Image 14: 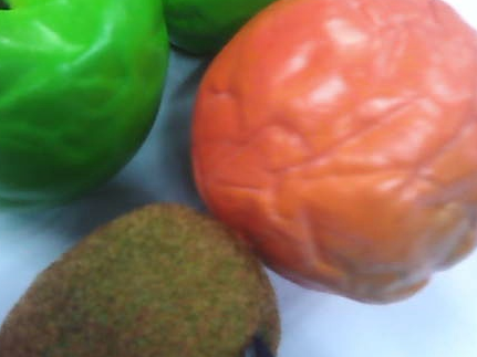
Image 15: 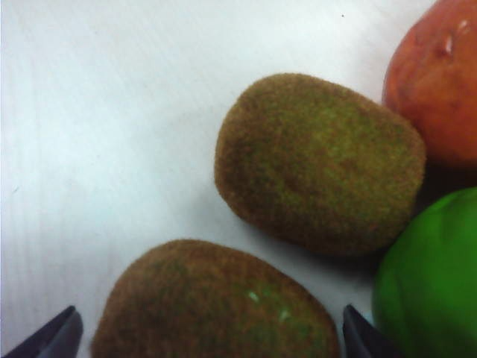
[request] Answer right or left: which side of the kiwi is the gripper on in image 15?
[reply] left
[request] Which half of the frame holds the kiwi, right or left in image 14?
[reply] left
